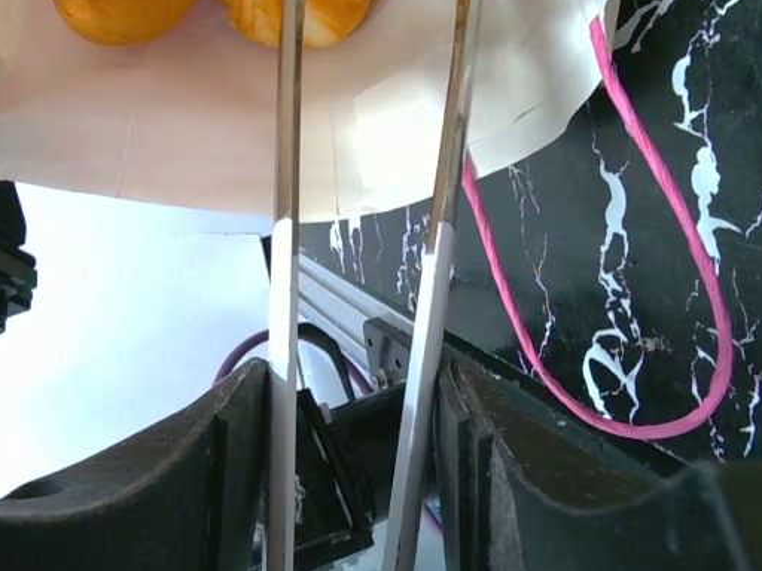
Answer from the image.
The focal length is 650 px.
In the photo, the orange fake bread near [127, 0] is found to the left of the gripper.
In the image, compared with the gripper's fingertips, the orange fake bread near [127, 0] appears higher.
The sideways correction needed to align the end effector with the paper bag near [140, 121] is 8.1 cm to the left.
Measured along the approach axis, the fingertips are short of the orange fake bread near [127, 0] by 14.8 cm.
